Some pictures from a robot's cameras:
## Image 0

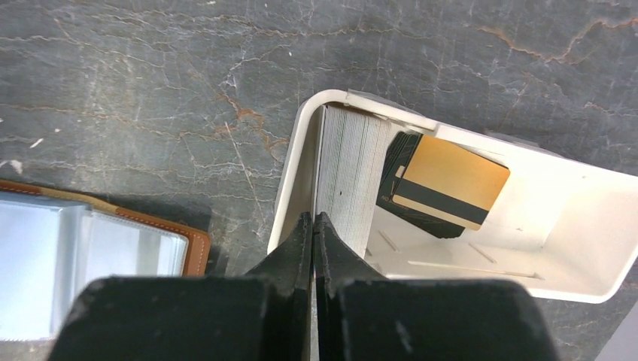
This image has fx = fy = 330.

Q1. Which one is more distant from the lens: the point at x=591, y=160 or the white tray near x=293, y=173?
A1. the point at x=591, y=160

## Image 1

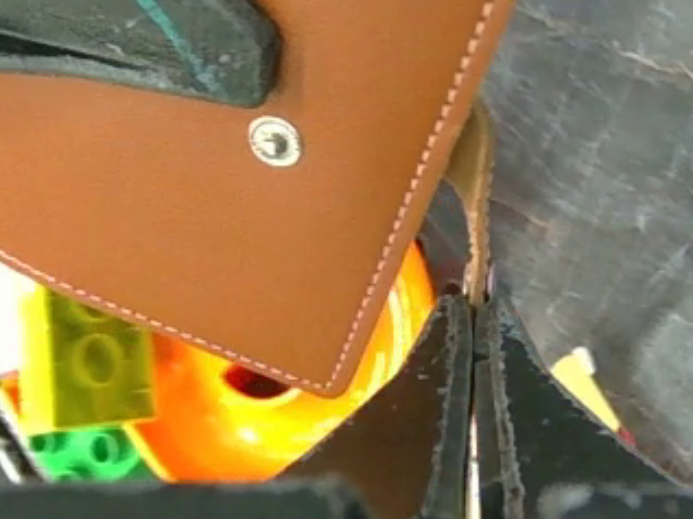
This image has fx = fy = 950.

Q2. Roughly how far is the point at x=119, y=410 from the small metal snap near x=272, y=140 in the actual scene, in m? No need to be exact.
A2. 0.12 m

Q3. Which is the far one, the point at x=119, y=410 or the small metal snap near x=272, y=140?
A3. the point at x=119, y=410

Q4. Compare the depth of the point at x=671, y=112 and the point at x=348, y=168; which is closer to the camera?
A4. the point at x=348, y=168

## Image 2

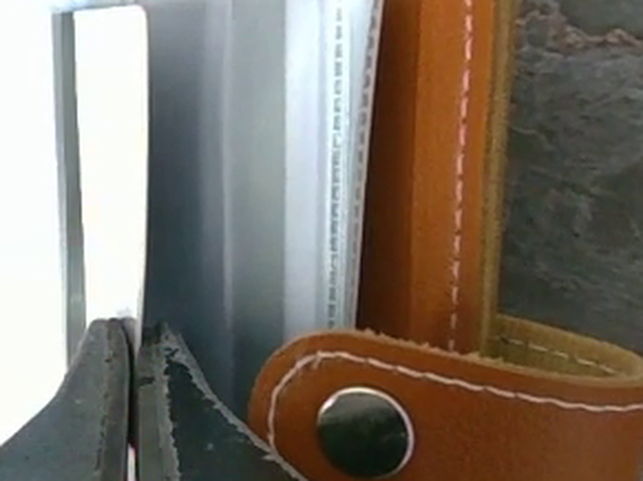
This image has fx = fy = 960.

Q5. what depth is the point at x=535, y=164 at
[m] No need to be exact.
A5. 0.13 m

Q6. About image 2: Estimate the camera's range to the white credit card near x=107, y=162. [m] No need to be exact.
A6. 0.15 m

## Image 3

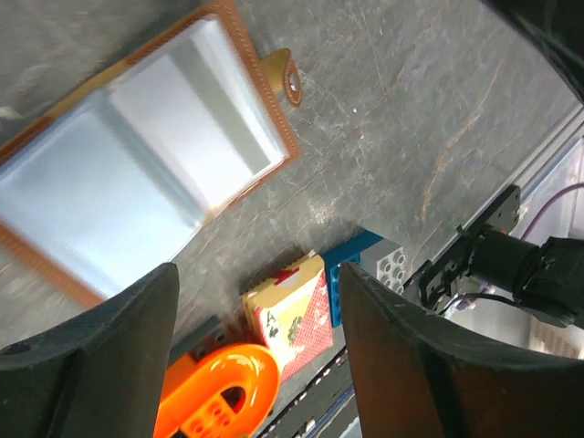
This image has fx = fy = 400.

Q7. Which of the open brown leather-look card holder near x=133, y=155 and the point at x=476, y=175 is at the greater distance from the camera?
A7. the point at x=476, y=175

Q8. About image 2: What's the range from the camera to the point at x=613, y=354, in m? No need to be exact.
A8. 0.12 m

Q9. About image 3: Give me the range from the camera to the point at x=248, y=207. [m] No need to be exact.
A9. 0.26 m

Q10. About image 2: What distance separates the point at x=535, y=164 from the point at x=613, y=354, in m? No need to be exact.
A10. 0.03 m

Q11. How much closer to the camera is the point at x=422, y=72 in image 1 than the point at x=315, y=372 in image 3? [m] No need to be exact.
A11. 0.25 m

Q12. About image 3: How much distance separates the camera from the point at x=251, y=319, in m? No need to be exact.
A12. 0.29 m

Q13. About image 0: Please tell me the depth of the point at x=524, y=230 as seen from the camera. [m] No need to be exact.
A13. 0.28 m

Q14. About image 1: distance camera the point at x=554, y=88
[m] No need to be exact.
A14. 0.23 m

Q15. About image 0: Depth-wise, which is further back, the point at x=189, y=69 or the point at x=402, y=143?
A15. the point at x=402, y=143

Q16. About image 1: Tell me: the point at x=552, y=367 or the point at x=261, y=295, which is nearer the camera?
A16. the point at x=261, y=295

